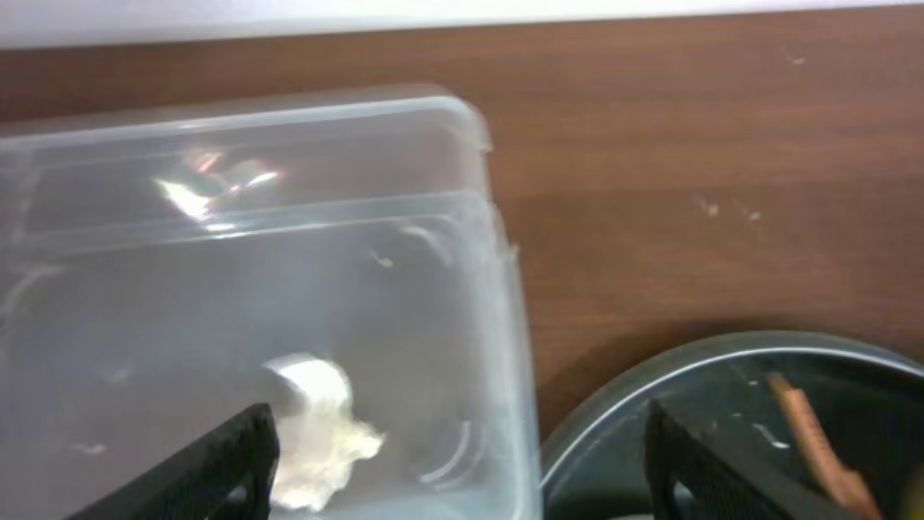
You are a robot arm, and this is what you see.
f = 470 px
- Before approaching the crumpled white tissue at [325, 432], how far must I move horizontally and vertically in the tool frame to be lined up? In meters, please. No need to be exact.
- Left by 0.07 m / down by 0.11 m
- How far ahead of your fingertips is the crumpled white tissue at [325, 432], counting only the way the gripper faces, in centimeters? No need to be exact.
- Approximately 11 cm
